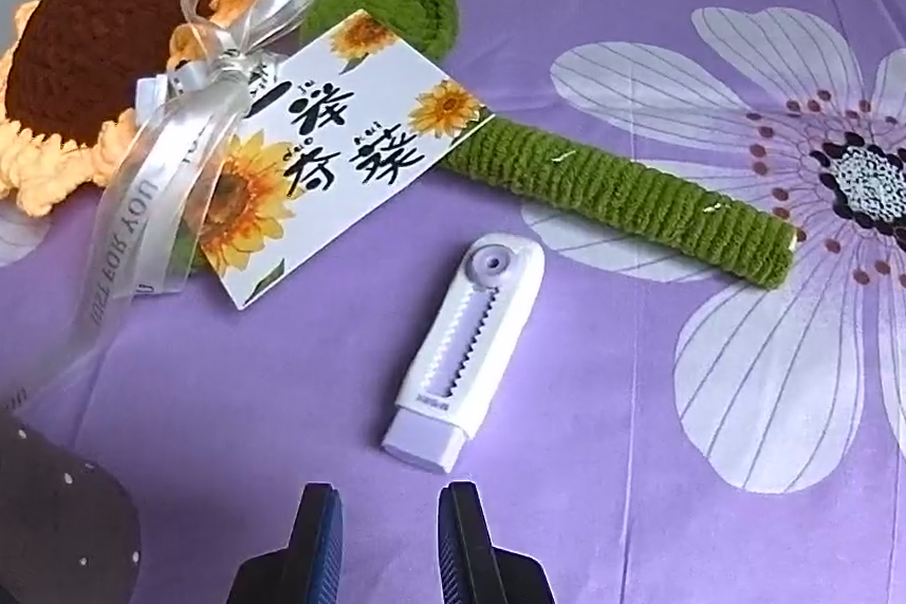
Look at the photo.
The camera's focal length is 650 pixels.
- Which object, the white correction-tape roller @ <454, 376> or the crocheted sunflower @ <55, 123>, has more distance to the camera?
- The crocheted sunflower
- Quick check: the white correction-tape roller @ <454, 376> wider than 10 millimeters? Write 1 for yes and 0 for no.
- 1
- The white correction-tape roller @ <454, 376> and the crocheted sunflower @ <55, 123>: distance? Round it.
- 23 centimeters
